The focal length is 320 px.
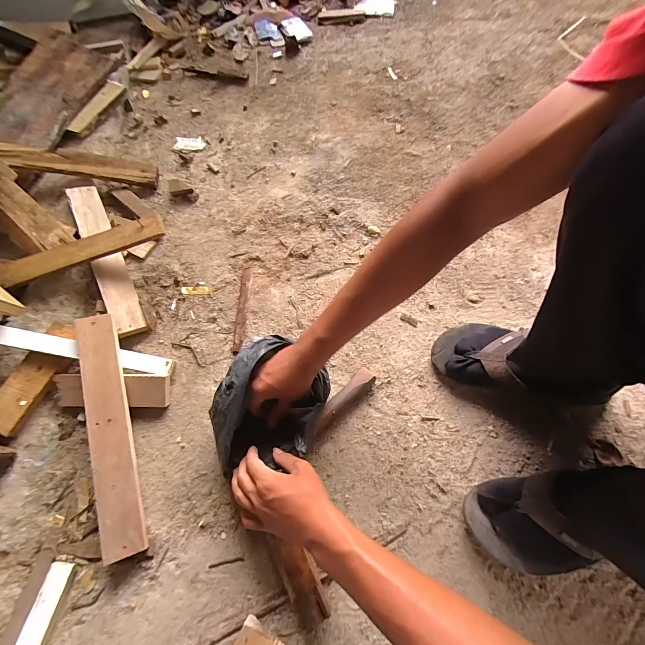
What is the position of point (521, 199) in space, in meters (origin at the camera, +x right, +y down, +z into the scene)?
(0.172, -0.106, 0.276)

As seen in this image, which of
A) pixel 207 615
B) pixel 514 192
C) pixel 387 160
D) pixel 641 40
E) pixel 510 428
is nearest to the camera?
pixel 641 40

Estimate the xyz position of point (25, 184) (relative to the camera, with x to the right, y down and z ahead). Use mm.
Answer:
(-606, -282, 649)

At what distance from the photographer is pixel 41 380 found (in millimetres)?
494

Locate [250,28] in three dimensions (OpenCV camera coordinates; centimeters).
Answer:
(-20.5, -83.2, 90.2)

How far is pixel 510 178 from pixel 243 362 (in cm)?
35.9

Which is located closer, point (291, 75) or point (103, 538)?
point (103, 538)

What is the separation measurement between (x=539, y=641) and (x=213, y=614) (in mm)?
416

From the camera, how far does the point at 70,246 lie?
567 millimetres

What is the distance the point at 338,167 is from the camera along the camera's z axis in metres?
0.718

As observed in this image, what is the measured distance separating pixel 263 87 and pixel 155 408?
2.717 feet

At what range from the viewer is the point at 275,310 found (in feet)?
1.940

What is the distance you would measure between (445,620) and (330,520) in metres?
0.130

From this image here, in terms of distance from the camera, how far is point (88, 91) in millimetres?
729

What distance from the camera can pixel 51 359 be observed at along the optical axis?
1.643 ft

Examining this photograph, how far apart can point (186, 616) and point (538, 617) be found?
45.6 cm

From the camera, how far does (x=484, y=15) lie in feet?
3.077

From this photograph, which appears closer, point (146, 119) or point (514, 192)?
point (514, 192)

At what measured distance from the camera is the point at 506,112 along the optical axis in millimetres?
790

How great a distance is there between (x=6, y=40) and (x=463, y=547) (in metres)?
1.430

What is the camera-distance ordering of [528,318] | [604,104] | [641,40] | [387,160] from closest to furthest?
[641,40], [604,104], [528,318], [387,160]

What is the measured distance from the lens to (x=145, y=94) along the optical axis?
82.5 centimetres

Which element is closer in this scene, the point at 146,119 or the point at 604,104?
the point at 604,104
